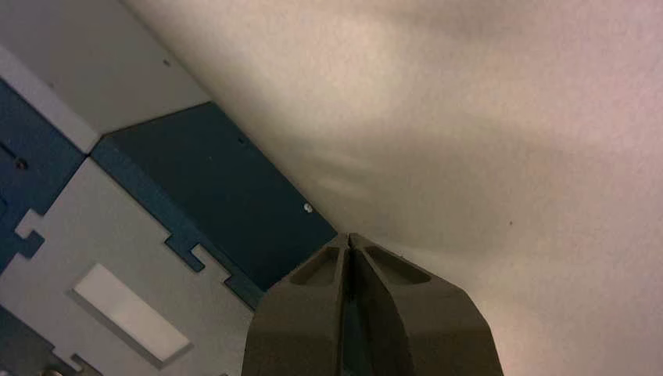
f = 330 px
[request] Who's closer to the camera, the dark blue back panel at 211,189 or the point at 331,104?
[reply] The dark blue back panel at 211,189.
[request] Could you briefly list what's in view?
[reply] Gripper fingers, blue and grey interlocking panels, pale surface
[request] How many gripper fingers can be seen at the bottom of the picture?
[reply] Two gripper fingers can be seen.
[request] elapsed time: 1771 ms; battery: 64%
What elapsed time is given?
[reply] The elapsed time given is 1771 ms.
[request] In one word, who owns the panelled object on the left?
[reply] Unknown
